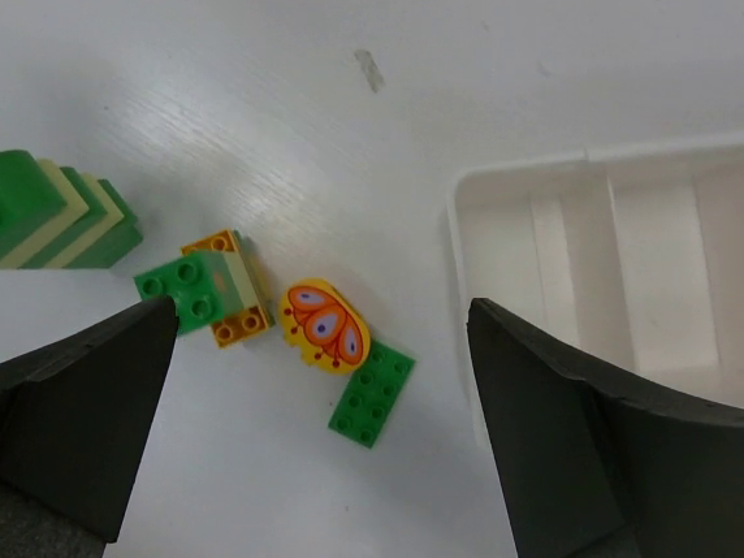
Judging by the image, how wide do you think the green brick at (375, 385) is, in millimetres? approx. 31 millimetres
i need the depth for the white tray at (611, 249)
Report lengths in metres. approx. 0.278 metres
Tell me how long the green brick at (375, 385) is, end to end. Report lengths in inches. approx. 2.5 inches
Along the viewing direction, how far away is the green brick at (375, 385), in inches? approx. 12.8 inches
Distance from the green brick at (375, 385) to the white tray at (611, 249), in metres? approx. 0.161 metres
